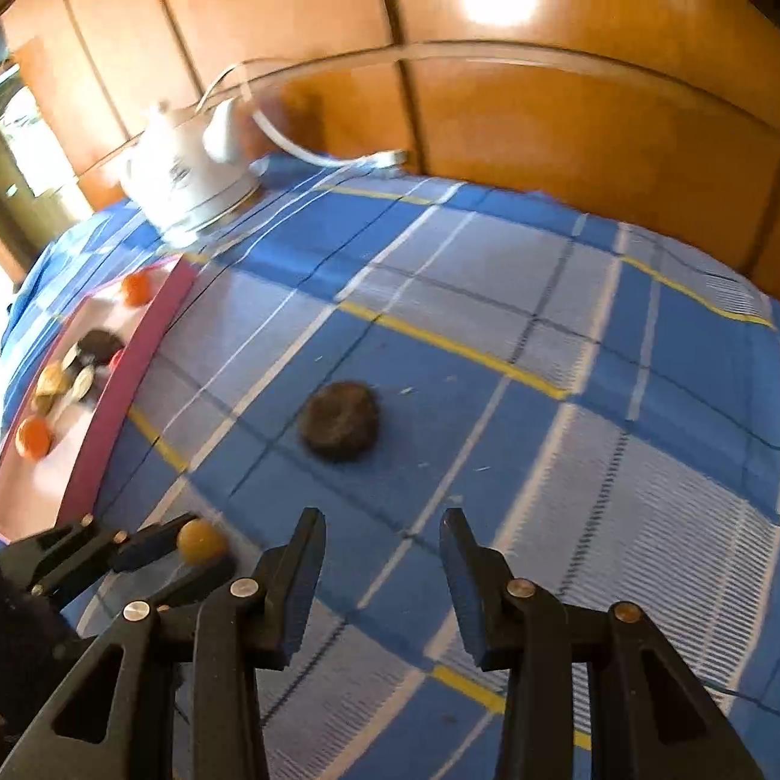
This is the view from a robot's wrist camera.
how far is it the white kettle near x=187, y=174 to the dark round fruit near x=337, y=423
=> 14.0 inches.
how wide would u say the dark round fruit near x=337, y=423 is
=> 1.7 inches.
